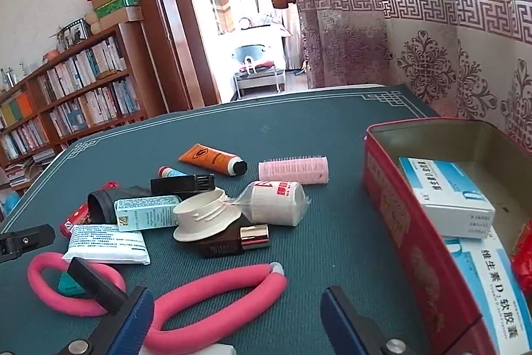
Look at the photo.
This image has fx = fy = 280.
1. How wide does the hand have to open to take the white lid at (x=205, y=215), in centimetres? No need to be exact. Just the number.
5
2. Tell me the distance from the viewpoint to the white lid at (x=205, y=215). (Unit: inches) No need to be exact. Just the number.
9
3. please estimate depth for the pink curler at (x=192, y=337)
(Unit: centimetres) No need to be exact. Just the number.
15
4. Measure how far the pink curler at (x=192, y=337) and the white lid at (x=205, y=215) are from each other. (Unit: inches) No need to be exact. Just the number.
4
